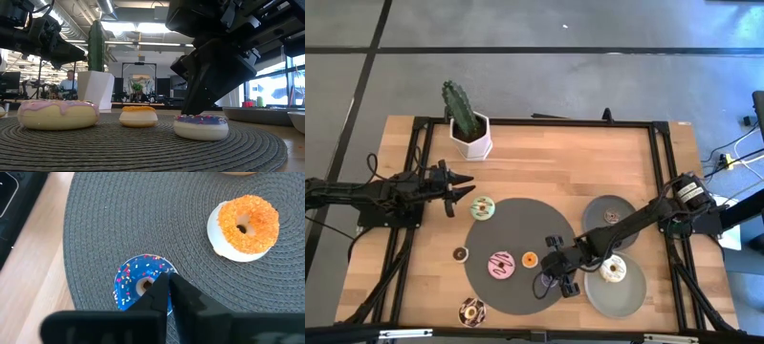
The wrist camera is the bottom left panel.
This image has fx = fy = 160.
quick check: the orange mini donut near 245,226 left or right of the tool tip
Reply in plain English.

With respect to the fingers, the orange mini donut near 245,226 is located on the right.

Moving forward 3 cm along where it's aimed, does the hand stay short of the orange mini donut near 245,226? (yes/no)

no

